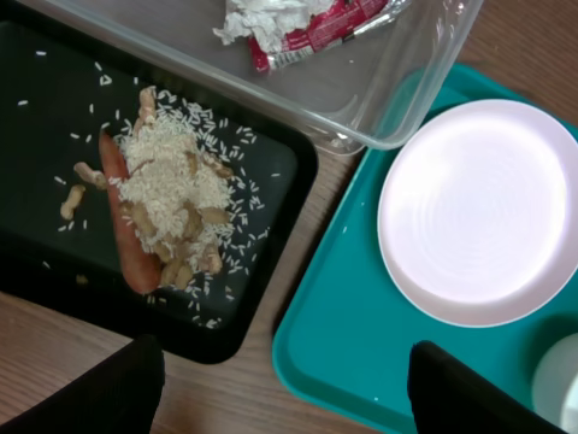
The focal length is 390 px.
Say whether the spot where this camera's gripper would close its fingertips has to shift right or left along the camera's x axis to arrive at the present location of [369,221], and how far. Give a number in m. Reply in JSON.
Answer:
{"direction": "right", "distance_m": 0.068}

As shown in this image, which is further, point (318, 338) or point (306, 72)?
point (318, 338)

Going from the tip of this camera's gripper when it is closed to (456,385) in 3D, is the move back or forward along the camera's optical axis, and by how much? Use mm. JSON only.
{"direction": "back", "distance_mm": 24}

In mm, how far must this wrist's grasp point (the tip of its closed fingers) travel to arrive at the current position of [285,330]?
244

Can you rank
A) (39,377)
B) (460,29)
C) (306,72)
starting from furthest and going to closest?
(39,377)
(306,72)
(460,29)

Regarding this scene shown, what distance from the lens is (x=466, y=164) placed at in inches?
12.82

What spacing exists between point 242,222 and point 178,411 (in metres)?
0.177

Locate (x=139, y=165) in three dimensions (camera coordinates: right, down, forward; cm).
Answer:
(-11.3, -3.8, 29.4)

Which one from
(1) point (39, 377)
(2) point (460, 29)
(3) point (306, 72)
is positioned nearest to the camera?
(2) point (460, 29)

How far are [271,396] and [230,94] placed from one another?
258 millimetres

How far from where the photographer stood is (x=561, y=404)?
0.325 metres

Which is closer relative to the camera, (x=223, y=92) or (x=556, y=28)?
(x=223, y=92)

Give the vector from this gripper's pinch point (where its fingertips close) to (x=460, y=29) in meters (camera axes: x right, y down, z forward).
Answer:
(0.095, -0.136, 0.117)

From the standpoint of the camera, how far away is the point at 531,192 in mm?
334

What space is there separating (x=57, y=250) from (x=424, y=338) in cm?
31.9

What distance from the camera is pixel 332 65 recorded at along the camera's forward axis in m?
0.302

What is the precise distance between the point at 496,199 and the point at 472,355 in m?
0.143

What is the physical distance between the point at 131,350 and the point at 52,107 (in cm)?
28.0

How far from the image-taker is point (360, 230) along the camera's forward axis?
330 millimetres

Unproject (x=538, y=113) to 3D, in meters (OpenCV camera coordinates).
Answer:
(0.198, -0.081, 0.307)

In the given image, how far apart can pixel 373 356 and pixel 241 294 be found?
0.429ft

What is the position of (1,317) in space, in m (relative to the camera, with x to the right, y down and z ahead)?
(-0.232, 0.081, 0.311)

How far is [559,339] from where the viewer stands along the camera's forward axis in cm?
36.2

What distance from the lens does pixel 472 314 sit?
337mm

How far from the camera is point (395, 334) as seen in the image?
1.134 ft

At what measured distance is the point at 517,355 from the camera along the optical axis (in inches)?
14.16

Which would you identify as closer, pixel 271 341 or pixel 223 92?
pixel 223 92
